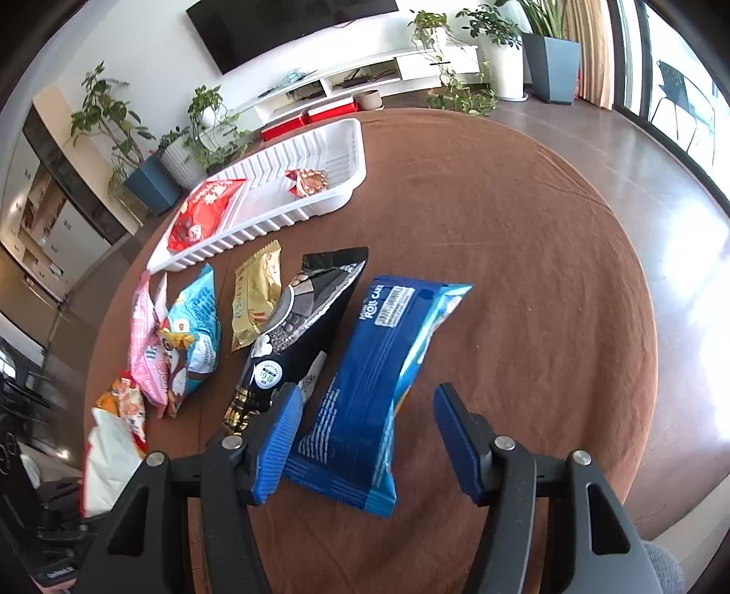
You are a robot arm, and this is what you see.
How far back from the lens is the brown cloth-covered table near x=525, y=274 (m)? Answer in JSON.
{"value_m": 0.144}
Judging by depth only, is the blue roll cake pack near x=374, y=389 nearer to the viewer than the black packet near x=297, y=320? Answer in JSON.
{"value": true}
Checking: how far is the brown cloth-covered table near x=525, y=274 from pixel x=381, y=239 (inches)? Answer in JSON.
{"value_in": 3.9}
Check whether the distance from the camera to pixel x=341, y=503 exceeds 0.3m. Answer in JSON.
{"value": false}
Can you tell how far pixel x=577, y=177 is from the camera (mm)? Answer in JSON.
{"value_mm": 171}
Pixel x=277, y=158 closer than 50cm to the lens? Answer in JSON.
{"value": true}
